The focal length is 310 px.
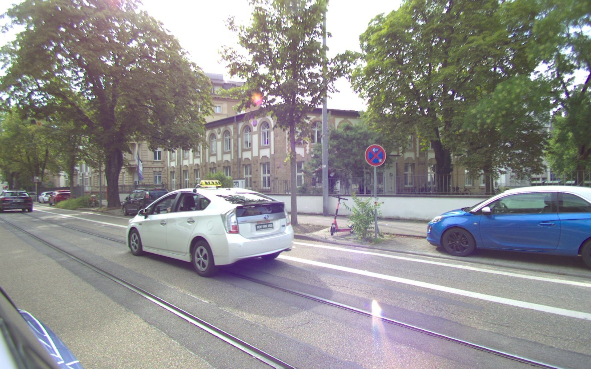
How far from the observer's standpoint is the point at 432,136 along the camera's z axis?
18.9m

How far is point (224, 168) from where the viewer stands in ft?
101

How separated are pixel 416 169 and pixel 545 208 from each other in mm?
25821

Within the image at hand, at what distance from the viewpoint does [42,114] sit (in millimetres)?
23426

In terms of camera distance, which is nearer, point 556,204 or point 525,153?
point 556,204

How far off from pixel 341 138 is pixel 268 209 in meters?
17.4

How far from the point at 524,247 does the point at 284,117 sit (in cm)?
766

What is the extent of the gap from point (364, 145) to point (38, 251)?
16911 millimetres

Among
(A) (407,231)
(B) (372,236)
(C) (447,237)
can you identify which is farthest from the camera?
(A) (407,231)

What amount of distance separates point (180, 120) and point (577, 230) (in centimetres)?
2395

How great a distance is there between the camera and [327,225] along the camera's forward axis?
16.9 feet

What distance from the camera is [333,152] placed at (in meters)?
19.8

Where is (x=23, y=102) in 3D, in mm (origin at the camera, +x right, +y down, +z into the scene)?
(-19811, -5835, 22784)

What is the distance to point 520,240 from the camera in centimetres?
599

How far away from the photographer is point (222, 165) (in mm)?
30733

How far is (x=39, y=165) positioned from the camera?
4297 cm

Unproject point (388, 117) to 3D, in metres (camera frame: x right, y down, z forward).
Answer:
(7.55, -5.02, 23.78)

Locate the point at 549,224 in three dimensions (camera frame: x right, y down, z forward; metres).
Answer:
(4.79, 0.74, 5.68)

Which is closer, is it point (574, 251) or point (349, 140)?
point (574, 251)

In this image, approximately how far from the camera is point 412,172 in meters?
30.4

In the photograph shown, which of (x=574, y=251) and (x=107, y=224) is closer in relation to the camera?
(x=574, y=251)

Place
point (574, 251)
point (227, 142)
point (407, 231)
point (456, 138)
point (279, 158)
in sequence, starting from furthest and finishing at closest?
point (227, 142), point (279, 158), point (456, 138), point (407, 231), point (574, 251)

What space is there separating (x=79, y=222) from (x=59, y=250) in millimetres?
8441
